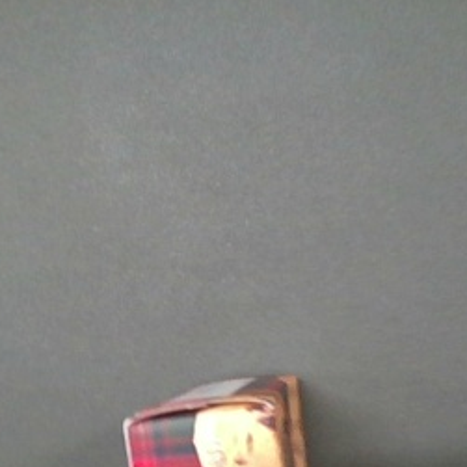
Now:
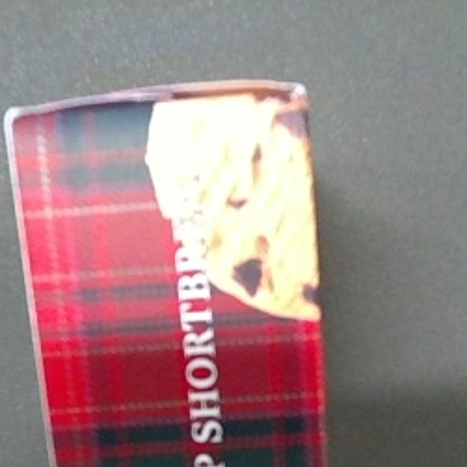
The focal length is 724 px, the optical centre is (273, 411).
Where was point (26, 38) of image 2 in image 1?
[117, 308]
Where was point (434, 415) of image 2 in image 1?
out of view
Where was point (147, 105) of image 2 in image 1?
[194, 412]
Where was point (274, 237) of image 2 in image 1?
out of view
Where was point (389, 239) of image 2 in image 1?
[355, 420]
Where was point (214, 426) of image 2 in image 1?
out of view
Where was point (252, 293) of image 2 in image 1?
out of view
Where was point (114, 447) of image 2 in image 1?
out of view
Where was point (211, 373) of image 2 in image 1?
out of view
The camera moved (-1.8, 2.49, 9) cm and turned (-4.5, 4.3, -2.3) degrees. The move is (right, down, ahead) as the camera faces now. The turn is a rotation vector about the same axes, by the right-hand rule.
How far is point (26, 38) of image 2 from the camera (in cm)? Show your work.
Match in image 1: (117, 308)
Lens distortion: small
Corrected for the turn = (117, 308) rotated by (4.5, -4.3, 2.3) degrees = (62, 239)
Disparity in y = 239 − 38 = 201 px
Pixels from centre = 239 − 411 = -172 px
Depth = (focal length × move down − pixels from centre × move ahead) / disparity = (724 × 2.49 − (-172) × 9) / 201 = (1802.76 − (-1548)) / 201 = 3350.76 / 201 = 16.7 cm
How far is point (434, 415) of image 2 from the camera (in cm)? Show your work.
Match in image 1: out of view, so can't triangulate
Depth by eye ≈ 18.2 cm
